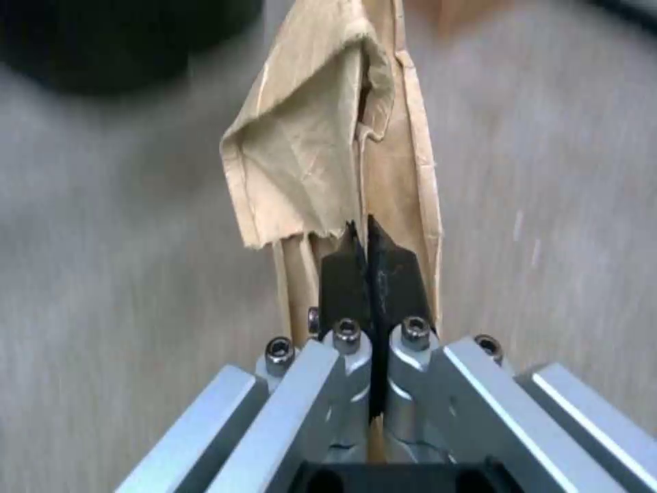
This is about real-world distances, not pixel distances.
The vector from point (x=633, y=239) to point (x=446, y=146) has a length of 8 inches.
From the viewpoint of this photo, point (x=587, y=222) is 15 inches away.
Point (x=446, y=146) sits 16 inches from the camera.
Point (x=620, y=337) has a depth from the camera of 12 inches.
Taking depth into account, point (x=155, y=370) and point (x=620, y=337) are 16 inches apart.
